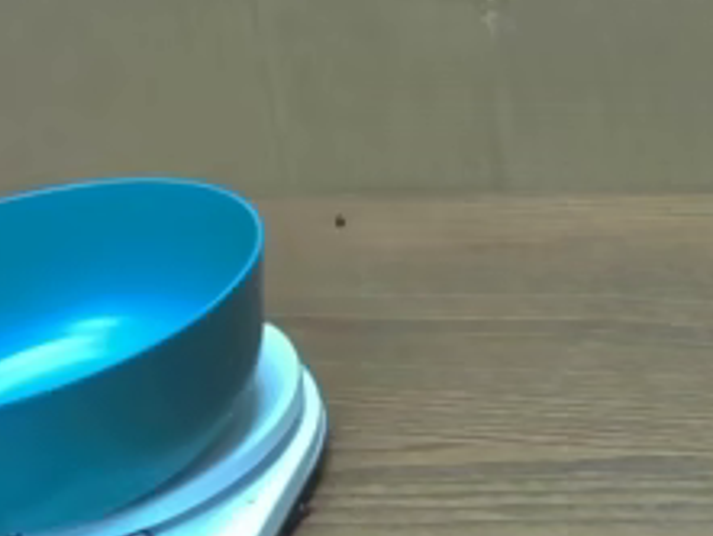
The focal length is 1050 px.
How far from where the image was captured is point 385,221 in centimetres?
64.0

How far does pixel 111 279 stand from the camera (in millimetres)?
463

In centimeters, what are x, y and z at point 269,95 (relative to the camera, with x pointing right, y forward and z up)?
(-5.2, 67.9, 10.9)

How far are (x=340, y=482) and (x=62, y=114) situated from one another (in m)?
0.41

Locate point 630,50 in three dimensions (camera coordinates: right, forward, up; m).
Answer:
(0.156, 0.579, 0.125)

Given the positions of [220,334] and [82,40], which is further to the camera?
[82,40]

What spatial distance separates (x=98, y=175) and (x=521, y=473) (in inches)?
17.56

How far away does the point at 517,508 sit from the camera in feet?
1.27

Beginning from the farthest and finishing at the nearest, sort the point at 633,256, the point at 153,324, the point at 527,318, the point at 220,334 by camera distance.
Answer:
the point at 633,256
the point at 527,318
the point at 153,324
the point at 220,334

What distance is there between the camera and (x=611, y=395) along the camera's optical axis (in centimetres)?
43.9

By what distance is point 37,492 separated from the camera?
34.2cm

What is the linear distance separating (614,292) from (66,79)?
1.325 feet

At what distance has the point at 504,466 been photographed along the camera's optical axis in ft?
1.35

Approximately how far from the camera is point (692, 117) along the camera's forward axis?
58.3 centimetres

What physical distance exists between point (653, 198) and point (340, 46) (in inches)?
8.30

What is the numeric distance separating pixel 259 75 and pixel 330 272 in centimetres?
15.7

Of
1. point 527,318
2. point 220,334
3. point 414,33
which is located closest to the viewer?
point 220,334

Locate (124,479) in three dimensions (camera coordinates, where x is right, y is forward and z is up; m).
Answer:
(-0.071, 0.356, -0.067)

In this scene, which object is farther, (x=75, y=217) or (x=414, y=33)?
(x=414, y=33)

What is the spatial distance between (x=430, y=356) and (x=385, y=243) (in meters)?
0.13

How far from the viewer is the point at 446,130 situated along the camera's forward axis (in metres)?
0.65

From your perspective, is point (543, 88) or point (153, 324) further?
point (543, 88)

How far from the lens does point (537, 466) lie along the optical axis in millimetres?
407
